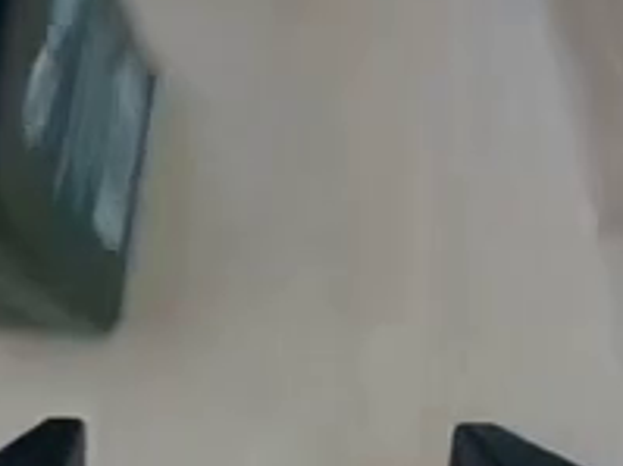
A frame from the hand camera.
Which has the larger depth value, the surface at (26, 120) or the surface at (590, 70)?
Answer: surface at (590, 70)
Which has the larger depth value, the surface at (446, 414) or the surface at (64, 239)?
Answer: surface at (446, 414)
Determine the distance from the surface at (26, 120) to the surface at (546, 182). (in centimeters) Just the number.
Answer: 10.5
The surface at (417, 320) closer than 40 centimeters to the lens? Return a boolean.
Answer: true
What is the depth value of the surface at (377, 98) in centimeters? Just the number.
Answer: 19.9
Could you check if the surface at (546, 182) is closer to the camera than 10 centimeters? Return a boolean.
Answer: false
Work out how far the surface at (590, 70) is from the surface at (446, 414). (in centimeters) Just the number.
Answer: 7.1
